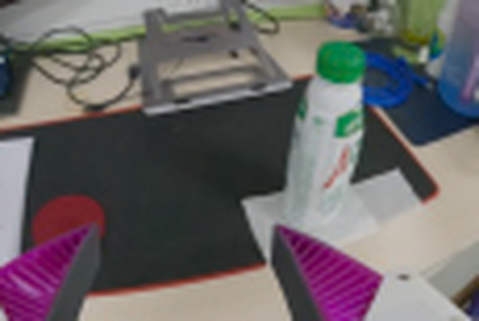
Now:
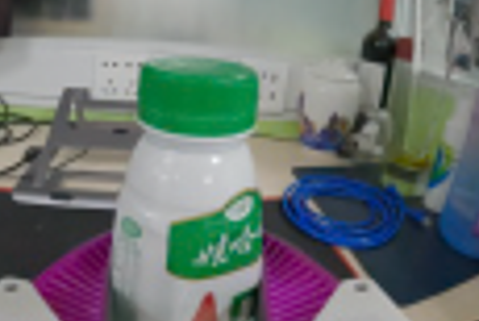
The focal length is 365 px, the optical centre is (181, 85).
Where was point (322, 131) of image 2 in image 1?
[346, 15]
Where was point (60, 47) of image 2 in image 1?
out of view
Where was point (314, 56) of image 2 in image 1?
out of view
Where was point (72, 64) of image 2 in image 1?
out of view
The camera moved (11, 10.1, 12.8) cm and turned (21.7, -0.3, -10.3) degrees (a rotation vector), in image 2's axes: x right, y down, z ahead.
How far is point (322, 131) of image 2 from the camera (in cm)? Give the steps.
Same point in image 1: (346, 15)
Lens distortion: too large to triangulate
Depth ≈ 52.6 cm
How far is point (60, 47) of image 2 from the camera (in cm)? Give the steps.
Same point in image 1: out of view, so can't triangulate
Depth ≈ 56.3 cm
